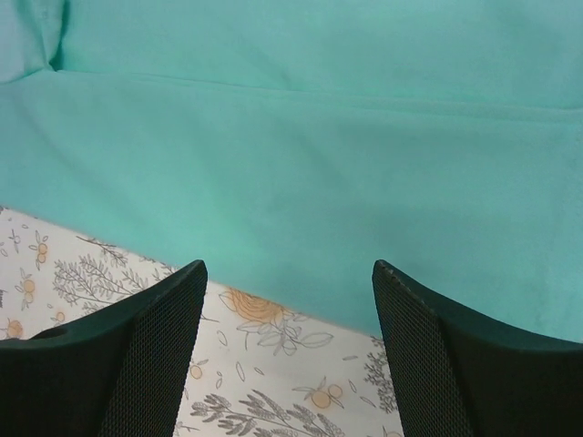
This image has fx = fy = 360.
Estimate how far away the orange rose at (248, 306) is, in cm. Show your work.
True size ≈ 3.6 cm
Endpoints: (230, 300), (280, 318)
Size in pixels = sqrt((280 - 230)^2 + (318 - 300)^2) = 53 px
Distance = focal length * true size / size in pixels = 360 * 3.6 / 53 = 24.5 cm
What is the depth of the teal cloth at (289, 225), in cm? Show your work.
True size ≈ 12.9 cm
Endpoints: (284, 303), (300, 93)
Size in pixels = sqrt((300 - 284)^2 + (303 - 93)^2) = 211 px
Distance = focal length * true size / size in pixels = 360 * 12.9 / 211 = 22.0 cm
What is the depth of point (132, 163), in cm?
26.0
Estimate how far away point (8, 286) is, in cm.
30.8
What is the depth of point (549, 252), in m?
0.17
